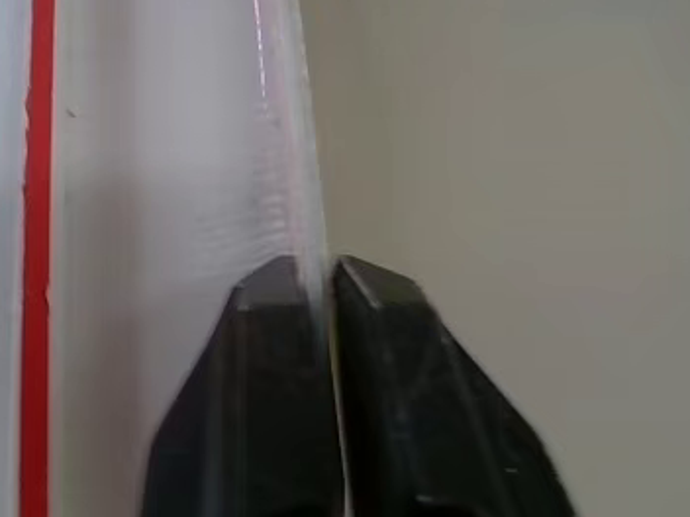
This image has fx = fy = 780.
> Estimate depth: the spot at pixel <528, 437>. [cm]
7.0 cm.
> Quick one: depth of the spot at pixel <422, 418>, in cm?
6.8 cm.
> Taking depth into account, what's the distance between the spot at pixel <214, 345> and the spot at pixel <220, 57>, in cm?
6.2 cm.
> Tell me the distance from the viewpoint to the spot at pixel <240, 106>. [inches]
4.7 in.
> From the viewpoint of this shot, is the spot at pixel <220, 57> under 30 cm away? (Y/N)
Y.
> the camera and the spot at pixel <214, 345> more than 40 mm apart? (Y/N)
Y.
